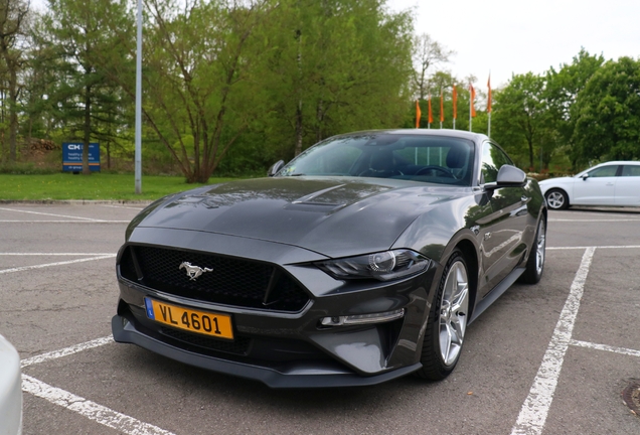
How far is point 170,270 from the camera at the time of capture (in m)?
2.85

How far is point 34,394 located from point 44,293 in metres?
2.17

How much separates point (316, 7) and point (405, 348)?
99.2 feet

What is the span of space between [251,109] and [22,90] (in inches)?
687

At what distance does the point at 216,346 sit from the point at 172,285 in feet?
1.30

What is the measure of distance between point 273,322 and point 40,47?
3139 cm

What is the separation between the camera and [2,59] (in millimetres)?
30391

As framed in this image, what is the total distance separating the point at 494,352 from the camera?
11.7 feet

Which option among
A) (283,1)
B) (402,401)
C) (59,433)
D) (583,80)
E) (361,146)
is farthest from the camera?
(583,80)

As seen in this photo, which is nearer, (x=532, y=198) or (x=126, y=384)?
(x=126, y=384)

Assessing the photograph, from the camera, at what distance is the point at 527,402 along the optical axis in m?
2.85

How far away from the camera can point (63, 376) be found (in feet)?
9.84

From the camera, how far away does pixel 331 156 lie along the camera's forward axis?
448 centimetres

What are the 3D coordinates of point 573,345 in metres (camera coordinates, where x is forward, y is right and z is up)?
(3.77, 1.68, -0.85)

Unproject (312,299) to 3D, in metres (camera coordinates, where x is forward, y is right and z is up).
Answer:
(2.47, -0.03, -0.36)

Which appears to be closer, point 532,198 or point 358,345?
point 358,345

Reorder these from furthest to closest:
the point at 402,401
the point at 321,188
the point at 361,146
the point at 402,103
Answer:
the point at 402,103
the point at 361,146
the point at 321,188
the point at 402,401

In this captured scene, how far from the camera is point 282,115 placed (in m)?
32.6

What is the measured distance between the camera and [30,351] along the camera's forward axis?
3348 mm

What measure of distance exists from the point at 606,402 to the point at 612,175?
557 inches

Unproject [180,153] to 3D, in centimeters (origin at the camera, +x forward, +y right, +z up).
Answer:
(3538, -871, 399)

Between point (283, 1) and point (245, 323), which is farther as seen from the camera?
point (283, 1)

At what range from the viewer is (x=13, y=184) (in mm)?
21062
